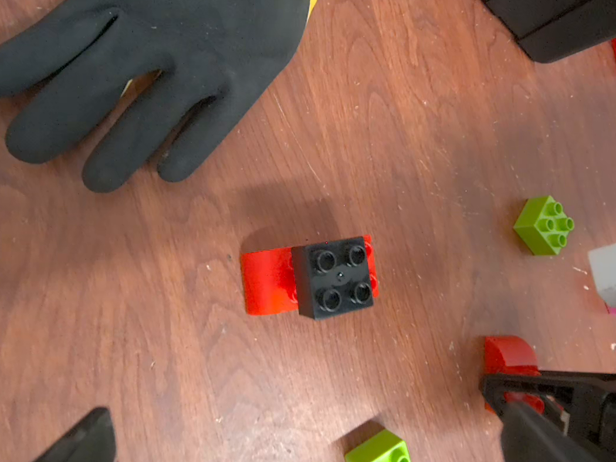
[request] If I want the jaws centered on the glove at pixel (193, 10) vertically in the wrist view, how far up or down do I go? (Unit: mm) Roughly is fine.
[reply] 74 mm up.
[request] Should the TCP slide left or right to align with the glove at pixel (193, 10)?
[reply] Left.
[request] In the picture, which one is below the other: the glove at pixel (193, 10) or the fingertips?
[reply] The fingertips.
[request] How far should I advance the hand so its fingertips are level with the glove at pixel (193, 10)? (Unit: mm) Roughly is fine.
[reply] 175 mm.
